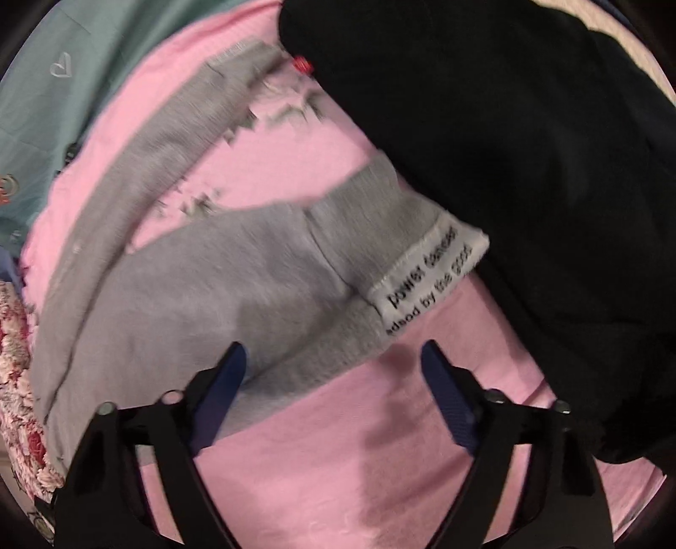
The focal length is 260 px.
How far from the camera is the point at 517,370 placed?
10.9 centimetres

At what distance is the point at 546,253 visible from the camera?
104mm

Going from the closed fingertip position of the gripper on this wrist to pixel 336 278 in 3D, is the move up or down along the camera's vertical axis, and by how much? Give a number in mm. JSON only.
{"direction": "up", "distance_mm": 35}

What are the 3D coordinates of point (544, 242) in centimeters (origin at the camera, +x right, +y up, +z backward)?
(11.1, 1.8, -10.4)

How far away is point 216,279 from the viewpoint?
14.6 centimetres

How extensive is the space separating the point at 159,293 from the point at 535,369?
0.813 feet

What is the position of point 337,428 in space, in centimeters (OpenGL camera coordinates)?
(0.2, -8.4, -12.5)

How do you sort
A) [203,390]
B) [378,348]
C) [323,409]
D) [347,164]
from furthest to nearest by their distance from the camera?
[347,164], [323,409], [378,348], [203,390]

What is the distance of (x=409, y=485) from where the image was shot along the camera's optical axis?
0.106m

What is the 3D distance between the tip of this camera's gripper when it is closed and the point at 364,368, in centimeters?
1.9

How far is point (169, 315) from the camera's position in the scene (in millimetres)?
153

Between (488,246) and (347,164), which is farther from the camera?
(347,164)

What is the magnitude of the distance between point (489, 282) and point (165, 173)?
251mm

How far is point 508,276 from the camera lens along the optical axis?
4.57 inches

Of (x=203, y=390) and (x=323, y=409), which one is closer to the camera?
(x=203, y=390)

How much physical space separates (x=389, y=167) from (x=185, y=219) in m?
0.159

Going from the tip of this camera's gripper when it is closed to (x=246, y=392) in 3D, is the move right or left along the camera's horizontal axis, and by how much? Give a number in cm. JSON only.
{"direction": "left", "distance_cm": 4.9}

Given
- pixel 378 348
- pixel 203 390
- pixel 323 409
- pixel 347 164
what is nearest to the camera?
pixel 203 390

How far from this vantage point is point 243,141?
18.4 cm

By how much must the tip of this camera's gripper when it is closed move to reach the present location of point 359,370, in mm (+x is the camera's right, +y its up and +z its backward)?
(12, -13, -2)

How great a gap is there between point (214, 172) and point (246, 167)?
3.2 centimetres

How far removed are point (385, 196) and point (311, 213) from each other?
0.040m

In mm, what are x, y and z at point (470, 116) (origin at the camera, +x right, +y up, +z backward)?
(79, 93, -116)

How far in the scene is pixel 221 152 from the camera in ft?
0.611

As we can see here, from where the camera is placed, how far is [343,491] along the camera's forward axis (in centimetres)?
11.3

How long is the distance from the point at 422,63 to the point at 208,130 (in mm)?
175
